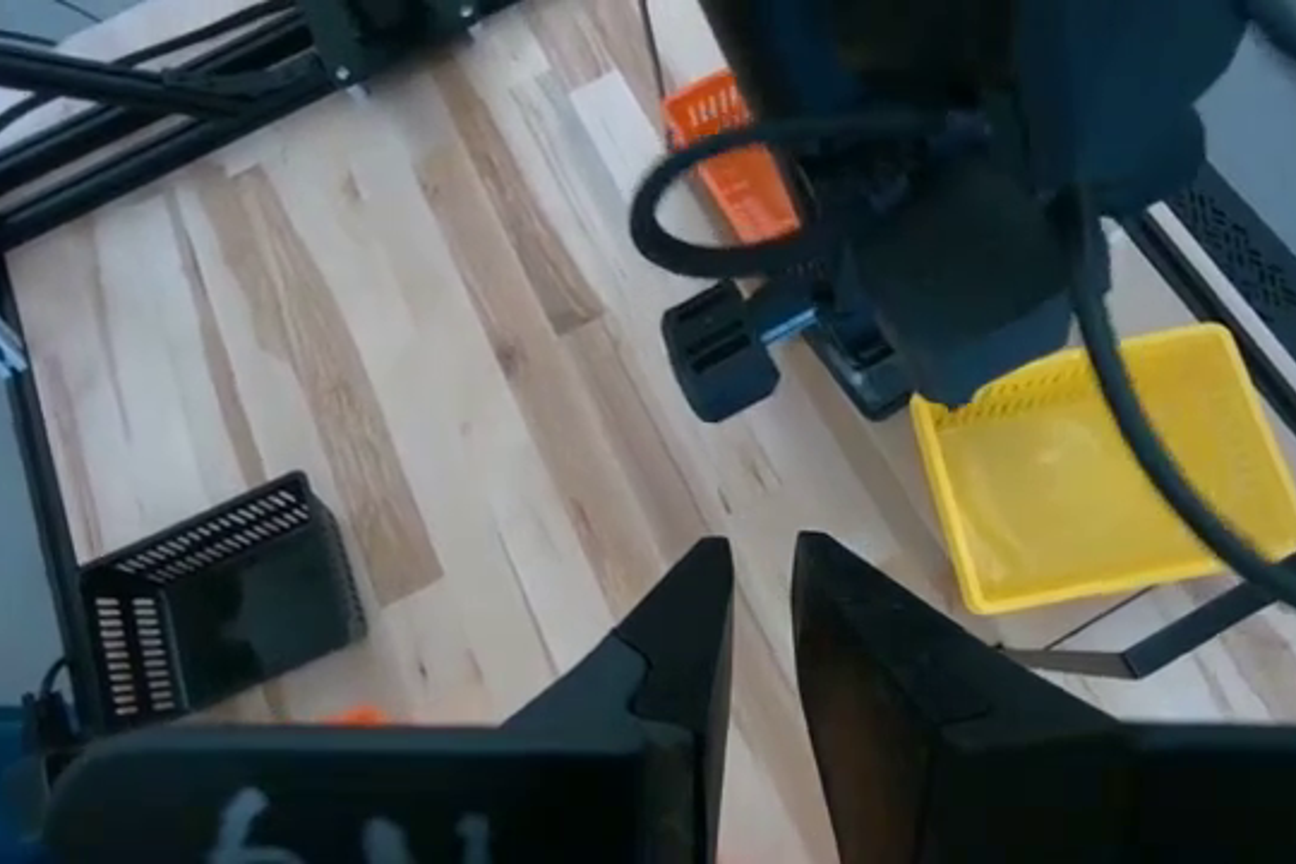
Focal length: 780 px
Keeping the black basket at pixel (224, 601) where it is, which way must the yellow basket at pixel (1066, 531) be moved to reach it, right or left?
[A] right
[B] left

[B]

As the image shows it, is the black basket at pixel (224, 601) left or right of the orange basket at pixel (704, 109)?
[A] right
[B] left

[B]

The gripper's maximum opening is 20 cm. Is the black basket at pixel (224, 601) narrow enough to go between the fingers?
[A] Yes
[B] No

[A]

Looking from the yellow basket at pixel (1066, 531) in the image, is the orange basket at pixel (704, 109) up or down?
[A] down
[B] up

[B]

